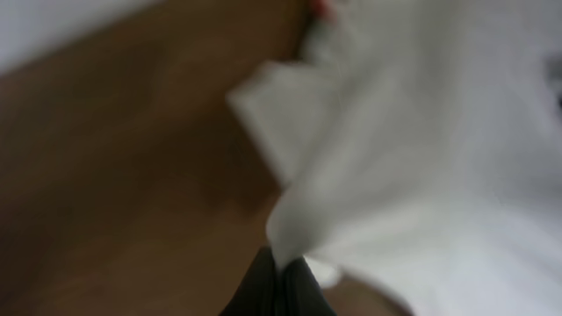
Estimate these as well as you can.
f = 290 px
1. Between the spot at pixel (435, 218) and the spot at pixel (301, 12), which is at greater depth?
The spot at pixel (301, 12).
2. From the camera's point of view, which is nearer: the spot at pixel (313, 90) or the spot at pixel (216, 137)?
The spot at pixel (313, 90).
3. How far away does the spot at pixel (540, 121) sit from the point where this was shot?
20.0 cm.
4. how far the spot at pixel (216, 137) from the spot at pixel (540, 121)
24.1 cm.
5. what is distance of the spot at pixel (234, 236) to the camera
22.2 cm.
